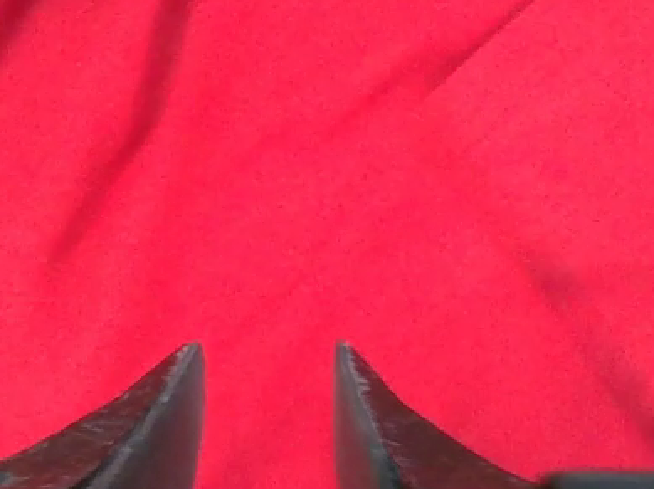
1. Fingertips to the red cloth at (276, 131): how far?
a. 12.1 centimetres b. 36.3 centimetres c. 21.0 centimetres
a. 12.1 centimetres
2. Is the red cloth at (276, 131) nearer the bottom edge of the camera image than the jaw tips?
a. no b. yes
a. no
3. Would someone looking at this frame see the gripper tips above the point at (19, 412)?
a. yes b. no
a. yes
